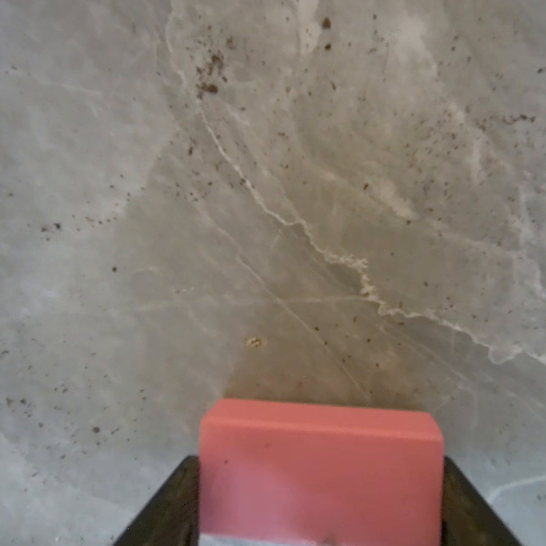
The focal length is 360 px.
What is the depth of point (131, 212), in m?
0.104
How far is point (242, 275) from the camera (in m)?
0.104
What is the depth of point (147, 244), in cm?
10.4
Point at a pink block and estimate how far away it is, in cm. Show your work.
Position in the image: (312, 474)
Endpoints: (200, 469), (441, 486)
Size in the image = √((441 − 200)² + (486 − 469)²) = 242 px
Physical size ≈ 5.8 cm
Depth = focal length × physical size ÷ size in the image = 360 × 5.8 ÷ 242 = 8.6 cm
